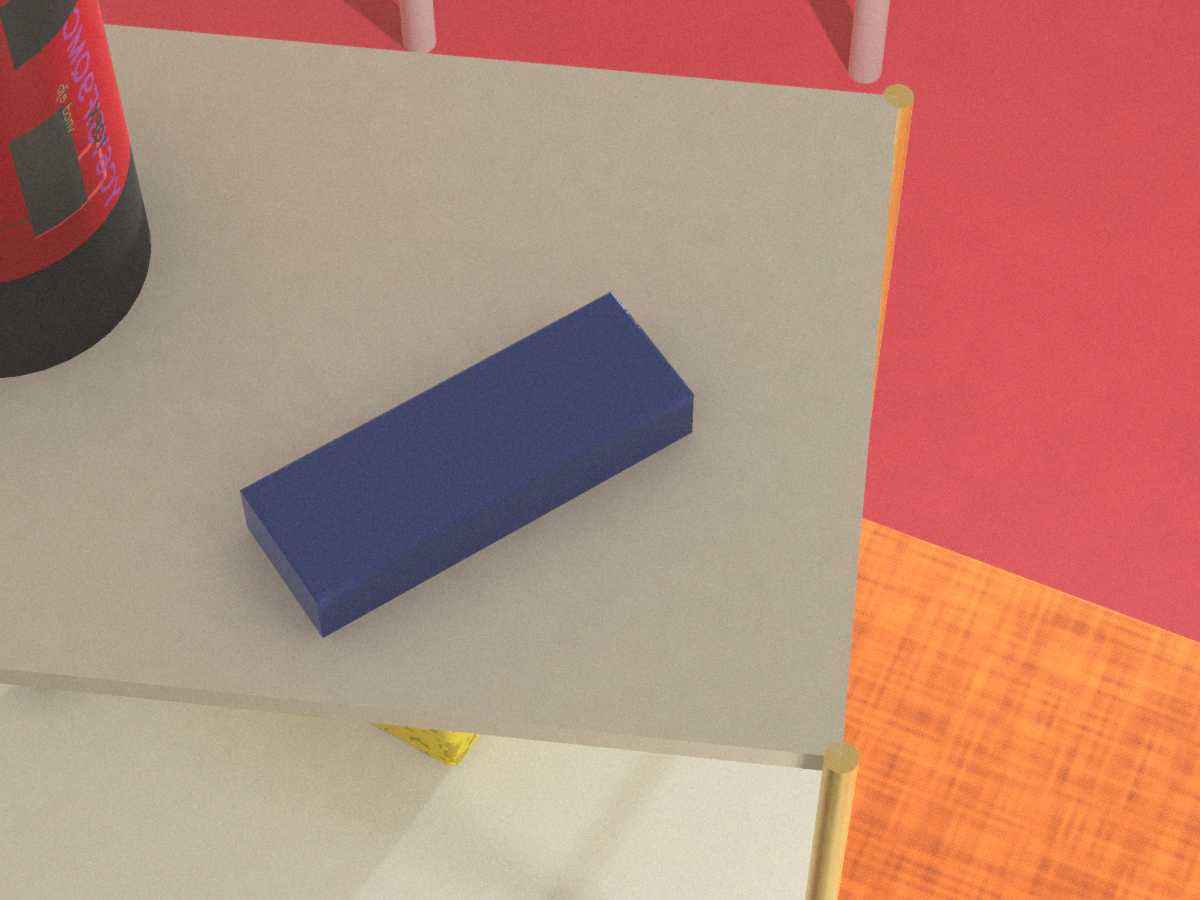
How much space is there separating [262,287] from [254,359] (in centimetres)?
2.2

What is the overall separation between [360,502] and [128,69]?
0.165m

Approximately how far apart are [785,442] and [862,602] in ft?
2.106

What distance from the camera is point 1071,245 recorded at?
7.956 feet

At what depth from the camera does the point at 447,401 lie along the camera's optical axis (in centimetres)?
72.4

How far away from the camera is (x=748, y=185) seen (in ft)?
2.567

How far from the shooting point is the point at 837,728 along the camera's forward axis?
698 millimetres

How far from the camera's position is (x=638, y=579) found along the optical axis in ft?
2.361

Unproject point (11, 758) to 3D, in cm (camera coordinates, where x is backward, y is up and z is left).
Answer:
(-90.5, -9.4, 17.9)

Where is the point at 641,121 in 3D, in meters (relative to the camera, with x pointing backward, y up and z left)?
(-0.794, 0.088, -0.011)

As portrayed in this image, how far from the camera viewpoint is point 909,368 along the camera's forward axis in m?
2.362

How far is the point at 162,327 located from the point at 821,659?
7.49 inches

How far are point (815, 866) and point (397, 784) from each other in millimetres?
197

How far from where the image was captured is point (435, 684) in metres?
0.705

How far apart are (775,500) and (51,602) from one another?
0.177 metres

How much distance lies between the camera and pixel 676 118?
2.607ft

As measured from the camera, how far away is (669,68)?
2525mm

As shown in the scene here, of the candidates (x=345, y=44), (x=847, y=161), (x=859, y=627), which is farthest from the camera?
(x=345, y=44)

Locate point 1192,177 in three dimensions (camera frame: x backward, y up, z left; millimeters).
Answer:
(-2461, 225, -490)

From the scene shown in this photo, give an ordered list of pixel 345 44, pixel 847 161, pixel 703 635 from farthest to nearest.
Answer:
pixel 345 44, pixel 847 161, pixel 703 635

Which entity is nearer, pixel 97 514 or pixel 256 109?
pixel 97 514
